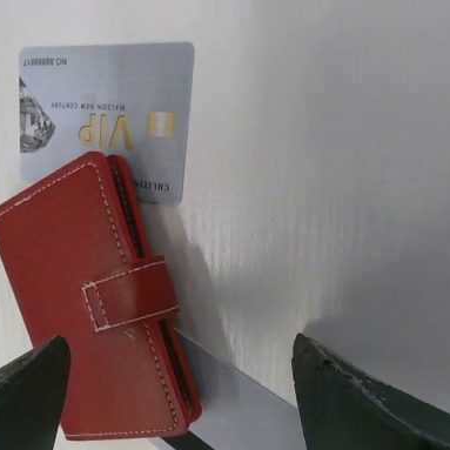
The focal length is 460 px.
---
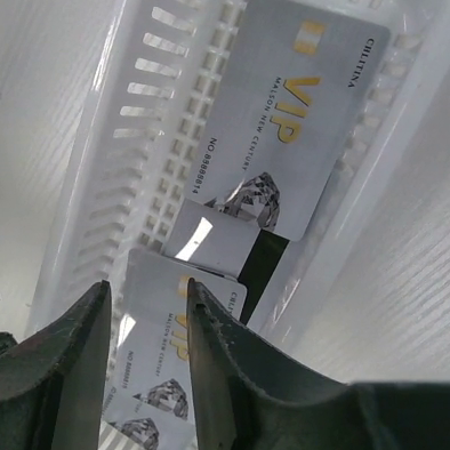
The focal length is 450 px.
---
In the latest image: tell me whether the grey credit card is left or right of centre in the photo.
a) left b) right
b
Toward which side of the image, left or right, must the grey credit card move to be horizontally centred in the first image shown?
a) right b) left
a
